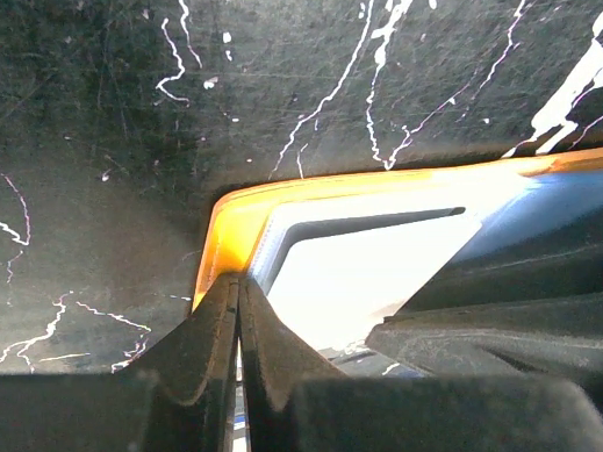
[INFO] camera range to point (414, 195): 0.135 m
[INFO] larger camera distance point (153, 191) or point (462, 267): point (462, 267)
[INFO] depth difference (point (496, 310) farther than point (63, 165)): 0.072 m
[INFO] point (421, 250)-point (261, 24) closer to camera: point (261, 24)
